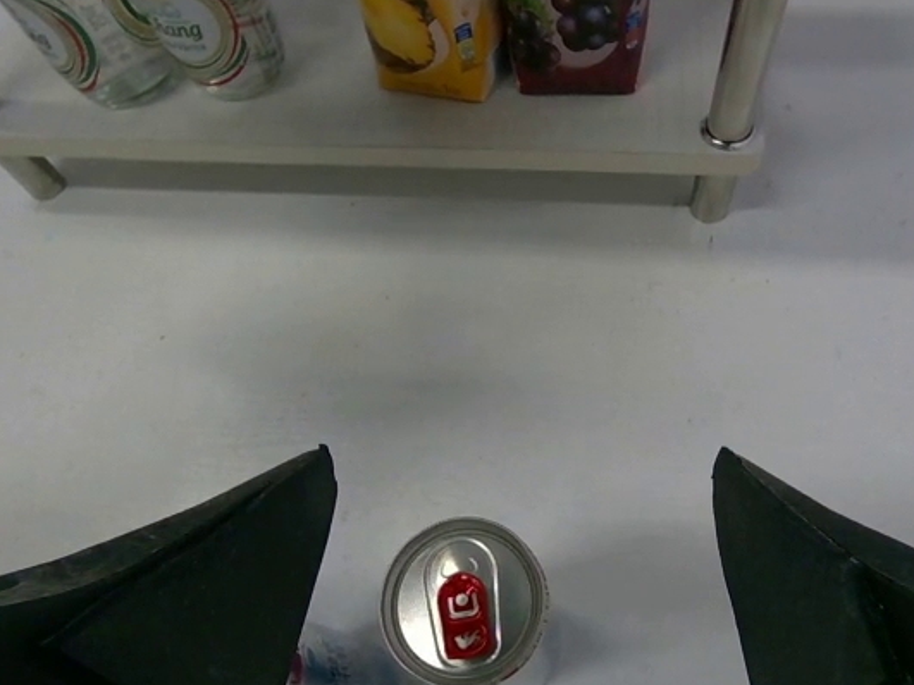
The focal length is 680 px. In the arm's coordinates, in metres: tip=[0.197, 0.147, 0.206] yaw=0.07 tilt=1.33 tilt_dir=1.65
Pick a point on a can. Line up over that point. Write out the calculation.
Can: pixel (467, 592)
Going straight down, the gripper lands at: (568, 606)
Gap right in the picture ~ -0.025 m
Gap up in the picture ~ -0.014 m, ignoring height (the point only appears above the landing spot because of the viewpoint)
Picture right, in the arm's axes = (cos(yaw), sin(yaw)) = (cos(0.07), sin(0.07)) = (0.998, 0.070)
Picture up, in the arm's axes = (-sin(yaw), cos(yaw)) = (-0.070, 0.998)
Move = gap right * picture right + gap up * picture up = -0.025 * (0.998, 0.070) + (-0.014) * (-0.070, 0.998) = (-0.024, -0.016) m
Target = tip + move = (0.197, 0.147) + (-0.024, -0.016) = (0.173, 0.131) m
Distance to move = sqrt((-0.024)**2 + (-0.016)**2) = 0.029 m
Lined up before moving (within 0.02 m)? 0.029 >= 0.02, so no
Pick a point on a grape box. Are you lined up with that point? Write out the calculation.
Grape box: pixel (574, 28)
Going straight down, the gripper lands at: (568, 606)
Gap right in the picture ~ 0.012 m
Gap up in the picture ~ 0.272 m
Picture right, in the arm's axes = (cos(yaw), sin(yaw)) = (cos(0.07), sin(0.07)) = (0.998, 0.070)
Picture up, in the arm's axes = (-sin(yaw), cos(yaw)) = (-0.070, 0.998)
Move = gap right * picture right + gap up * picture up = 0.012 * (0.998, 0.070) + 0.272 * (-0.070, 0.998) = (-0.007, 0.272) m
Target = tip + move = (0.197, 0.147) + (-0.007, 0.272) = (0.190, 0.419) m
Distance to move = sqrt((-0.007)**2 + 0.272**2) = 0.272 m
Lined up (within 0.02 m)? 0.272 >= 0.02, so no
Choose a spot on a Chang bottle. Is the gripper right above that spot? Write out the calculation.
Chang bottle: pixel (100, 45)
Going straight down, the gripper lands at: (568, 606)
Gap right in the picture ~ -0.248 m
Gap up in the picture ~ 0.282 m
Picture right, in the arm's axes = (cos(yaw), sin(yaw)) = (cos(0.07), sin(0.07)) = (0.998, 0.070)
Picture up, in the arm's axes = (-sin(yaw), cos(yaw)) = (-0.070, 0.998)
Move = gap right * picture right + gap up * picture up = -0.248 * (0.998, 0.070) + 0.282 * (-0.070, 0.998) = (-0.267, 0.264) m
Target = tip + move = (0.197, 0.147) + (-0.267, 0.264) = (-0.070, 0.411) m
Distance to move = sqrt((-0.267)**2 + 0.264**2) = 0.375 m
Lined up (within 0.02 m)? 0.375 >= 0.02, so no
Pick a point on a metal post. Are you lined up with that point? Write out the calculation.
Metal post: pixel (734, 71)
Going straight down, the gripper lands at: (568, 606)
Gap right in the picture ~ 0.091 m
Gap up in the picture ~ 0.239 m
Picture right, in the arm's axes = (cos(yaw), sin(yaw)) = (cos(0.07), sin(0.07)) = (0.998, 0.070)
Picture up, in the arm's axes = (-sin(yaw), cos(yaw)) = (-0.070, 0.998)
Move = gap right * picture right + gap up * picture up = 0.091 * (0.998, 0.070) + 0.239 * (-0.070, 0.998) = (0.074, 0.245) m
Target = tip + move = (0.197, 0.147) + (0.074, 0.245) = (0.271, 0.392) m
Distance to move = sqrt(0.074**2 + 0.245**2) = 0.256 m
Lined up (within 0.02 m)? 0.256 >= 0.02, so no
